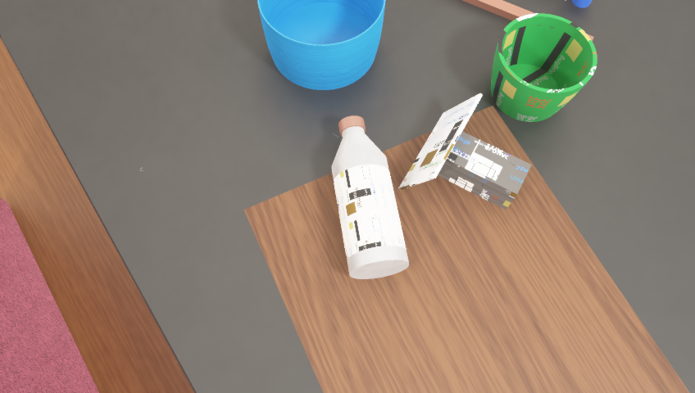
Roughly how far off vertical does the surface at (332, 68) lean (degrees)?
2
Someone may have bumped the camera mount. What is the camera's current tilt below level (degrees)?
66
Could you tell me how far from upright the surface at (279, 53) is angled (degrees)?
3
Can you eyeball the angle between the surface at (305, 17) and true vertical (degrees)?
90
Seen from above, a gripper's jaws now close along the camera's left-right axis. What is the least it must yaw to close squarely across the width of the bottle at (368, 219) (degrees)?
11
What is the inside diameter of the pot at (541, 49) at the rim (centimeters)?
10.3
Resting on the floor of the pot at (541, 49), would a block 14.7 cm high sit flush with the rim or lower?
no
